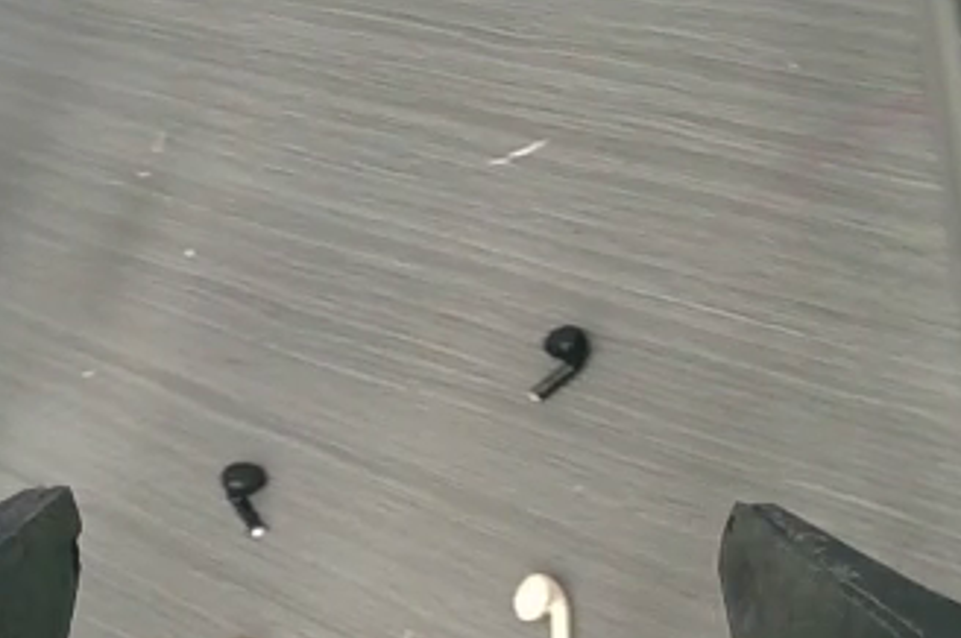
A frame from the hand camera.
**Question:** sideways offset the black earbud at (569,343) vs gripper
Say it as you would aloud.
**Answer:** Right by sixty millimetres

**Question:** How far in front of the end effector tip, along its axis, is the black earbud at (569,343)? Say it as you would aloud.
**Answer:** Two hundred twelve millimetres

